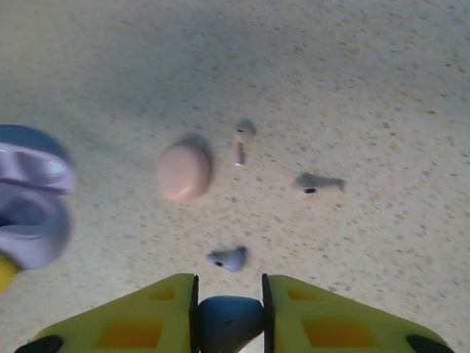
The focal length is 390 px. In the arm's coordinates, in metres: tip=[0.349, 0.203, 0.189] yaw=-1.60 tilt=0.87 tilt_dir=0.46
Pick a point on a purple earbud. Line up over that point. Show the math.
Purple earbud: at (229, 323)
Where the gripper would land: (231, 294)
Gap right in the image ≈ 0.002 m
Gap up in the image ≈ -0.006 m
Image right, in the arm's axes = (cos(yaw), sin(yaw)) = (cos(-1.60), sin(-1.60)) = (-0.029, -1.000)
Image up, in the arm's axes = (-sin(yaw), cos(yaw)) = (1.000, -0.029)
Move = gap right × image right + gap up × image up = 0.002 × (-0.029, -1.000) + (-0.006) × (1.000, -0.029) = (-0.006, -0.002) m
New position = tip + move = (0.349, 0.203) + (-0.006, -0.002) = (0.343, 0.201) m
Length of the move = √((-0.006)² + (-0.002)²) = 0.006 m
Lined up before moving (within 0.02 m)? 0.006 < 0.02, so yes
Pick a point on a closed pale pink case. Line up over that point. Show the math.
Closed pale pink case: at (183, 171)
Where the gripper would land: (231, 294)
Gap right in the image ≈ -0.133 m
Gap up in the image ≈ 0.078 m
Image right, in the arm's axes = (cos(yaw), sin(yaw)) = (cos(-1.60), sin(-1.60)) = (-0.029, -1.000)
Image up, in the arm's axes = (-sin(yaw), cos(yaw)) = (1.000, -0.029)
Move = gap right × image right + gap up × image up = -0.133 × (-0.029, -1.000) + 0.078 × (1.000, -0.029) = (0.082, 0.131) m
New position = tip + move = (0.349, 0.203) + (0.082, 0.131) = (0.431, 0.334) m
Length of the move = √(0.082² + 0.131²) = 0.155 m
Lined up before moving (within 0.02 m)? 0.155 ≥ 0.02, so no
